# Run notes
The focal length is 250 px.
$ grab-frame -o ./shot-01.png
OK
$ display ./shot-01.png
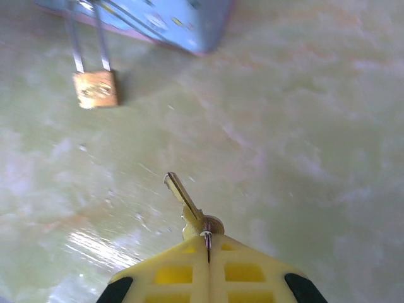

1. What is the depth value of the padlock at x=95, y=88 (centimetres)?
17.2 centimetres or so.
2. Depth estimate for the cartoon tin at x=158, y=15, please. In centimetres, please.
Maybe 15.2 centimetres.
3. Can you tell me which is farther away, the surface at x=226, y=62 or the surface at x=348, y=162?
I think the surface at x=226, y=62.
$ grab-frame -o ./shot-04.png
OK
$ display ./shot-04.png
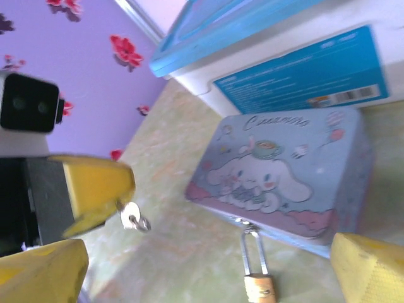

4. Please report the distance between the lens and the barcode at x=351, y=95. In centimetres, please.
Close to 27.9 centimetres.
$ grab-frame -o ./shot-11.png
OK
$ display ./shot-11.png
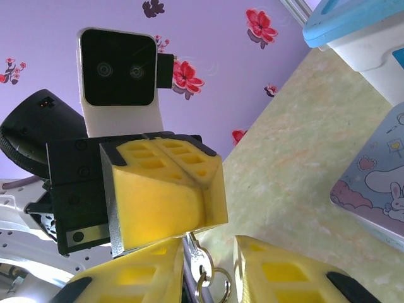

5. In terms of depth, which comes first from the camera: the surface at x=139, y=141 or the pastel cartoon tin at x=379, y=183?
That would be the surface at x=139, y=141.
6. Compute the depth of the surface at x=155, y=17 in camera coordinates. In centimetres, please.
Around 64.9 centimetres.
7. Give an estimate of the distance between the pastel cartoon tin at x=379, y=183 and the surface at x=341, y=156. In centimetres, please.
Roughly 16.3 centimetres.
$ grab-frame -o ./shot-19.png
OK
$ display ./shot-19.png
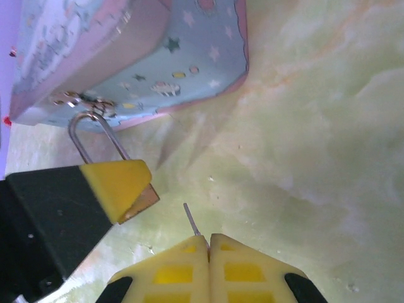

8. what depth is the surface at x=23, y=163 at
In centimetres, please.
43.9 centimetres from the camera.
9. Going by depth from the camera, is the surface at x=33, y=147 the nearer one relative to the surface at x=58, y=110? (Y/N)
N
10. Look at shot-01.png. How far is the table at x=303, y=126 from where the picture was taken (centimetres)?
It's about 16.5 centimetres away.
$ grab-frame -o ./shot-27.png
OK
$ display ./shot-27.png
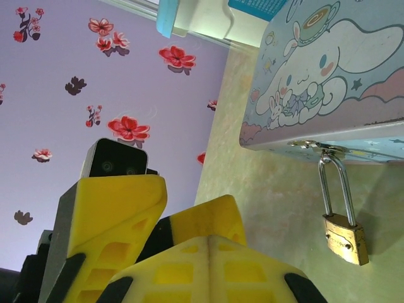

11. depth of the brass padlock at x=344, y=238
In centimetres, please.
Maybe 16.2 centimetres.
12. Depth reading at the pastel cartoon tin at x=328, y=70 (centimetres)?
It's about 13.4 centimetres away.
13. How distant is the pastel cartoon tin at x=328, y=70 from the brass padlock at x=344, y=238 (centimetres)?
About 10.9 centimetres.
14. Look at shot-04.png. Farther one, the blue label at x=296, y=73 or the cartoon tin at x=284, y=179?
That would be the blue label.
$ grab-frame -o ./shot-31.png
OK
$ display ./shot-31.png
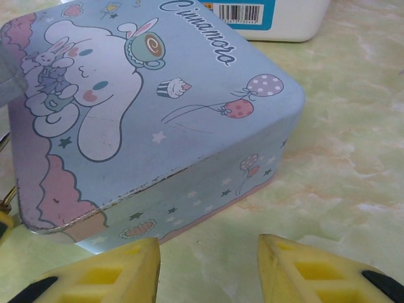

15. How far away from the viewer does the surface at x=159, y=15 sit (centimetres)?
Around 16.2 centimetres.
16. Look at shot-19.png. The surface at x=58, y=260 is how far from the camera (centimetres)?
Estimated at 11.9 centimetres.
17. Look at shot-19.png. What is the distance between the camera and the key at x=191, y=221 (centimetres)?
Roughly 15.1 centimetres.
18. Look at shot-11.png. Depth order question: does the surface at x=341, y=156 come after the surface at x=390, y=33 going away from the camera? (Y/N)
Y
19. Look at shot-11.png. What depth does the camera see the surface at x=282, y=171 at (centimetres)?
I'd say 45.4 centimetres.
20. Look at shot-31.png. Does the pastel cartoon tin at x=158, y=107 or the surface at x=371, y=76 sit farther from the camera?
The surface at x=371, y=76 lies farther out.
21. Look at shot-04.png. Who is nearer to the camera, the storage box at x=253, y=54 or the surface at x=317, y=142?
The surface at x=317, y=142 is nearer.
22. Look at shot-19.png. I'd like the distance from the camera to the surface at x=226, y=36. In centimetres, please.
Roughly 11.7 centimetres.
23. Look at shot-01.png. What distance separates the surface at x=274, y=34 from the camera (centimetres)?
Around 18.0 centimetres.
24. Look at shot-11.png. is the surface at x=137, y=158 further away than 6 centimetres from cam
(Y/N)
Y
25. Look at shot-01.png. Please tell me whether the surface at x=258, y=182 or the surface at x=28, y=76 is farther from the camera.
The more distant is the surface at x=28, y=76.
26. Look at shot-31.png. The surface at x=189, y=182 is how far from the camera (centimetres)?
About 10.8 centimetres.
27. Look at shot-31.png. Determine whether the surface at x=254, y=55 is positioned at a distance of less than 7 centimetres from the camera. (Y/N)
N
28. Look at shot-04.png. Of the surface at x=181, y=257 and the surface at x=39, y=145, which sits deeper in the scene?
Probably the surface at x=181, y=257.
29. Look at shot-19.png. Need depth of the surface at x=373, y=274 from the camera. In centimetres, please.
Roughly 8.9 centimetres.
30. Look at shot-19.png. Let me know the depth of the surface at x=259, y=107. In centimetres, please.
About 12.8 centimetres from the camera.
